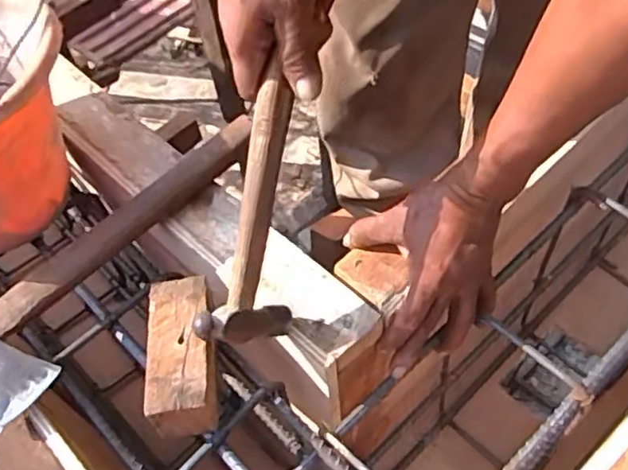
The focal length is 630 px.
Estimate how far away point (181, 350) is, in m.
0.50
